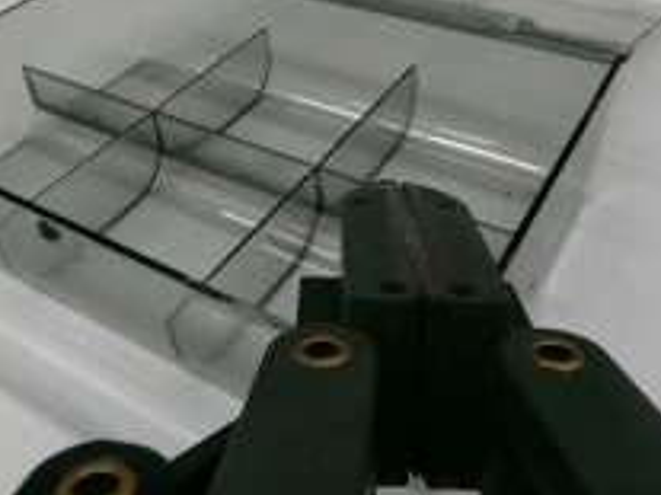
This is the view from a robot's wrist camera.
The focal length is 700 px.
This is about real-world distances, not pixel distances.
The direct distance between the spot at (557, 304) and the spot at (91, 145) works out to 158 mm.
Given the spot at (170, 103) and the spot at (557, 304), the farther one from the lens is the spot at (170, 103).
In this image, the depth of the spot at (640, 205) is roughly 205 mm.
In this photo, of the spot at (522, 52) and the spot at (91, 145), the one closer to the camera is the spot at (522, 52).
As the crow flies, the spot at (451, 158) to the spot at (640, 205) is 59 mm.
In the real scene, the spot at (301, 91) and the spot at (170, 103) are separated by 56 mm, point to point.
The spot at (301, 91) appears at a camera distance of 254 mm.
